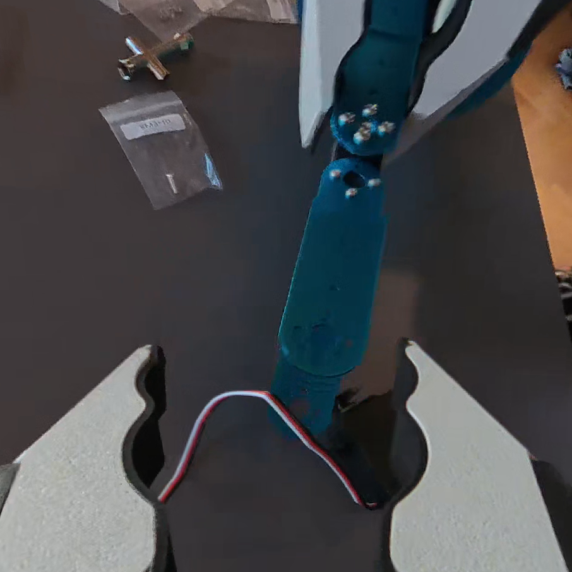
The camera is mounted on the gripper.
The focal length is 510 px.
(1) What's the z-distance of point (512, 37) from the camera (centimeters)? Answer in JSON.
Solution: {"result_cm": 18.7}
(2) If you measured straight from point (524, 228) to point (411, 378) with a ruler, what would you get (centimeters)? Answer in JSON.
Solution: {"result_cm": 25.8}
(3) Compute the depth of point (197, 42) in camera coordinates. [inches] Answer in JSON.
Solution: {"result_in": 12.7}
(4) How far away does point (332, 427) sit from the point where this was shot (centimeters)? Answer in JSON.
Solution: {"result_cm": 20.3}
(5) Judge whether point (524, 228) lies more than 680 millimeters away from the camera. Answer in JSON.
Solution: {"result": false}
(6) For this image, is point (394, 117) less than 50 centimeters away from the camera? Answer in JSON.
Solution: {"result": true}
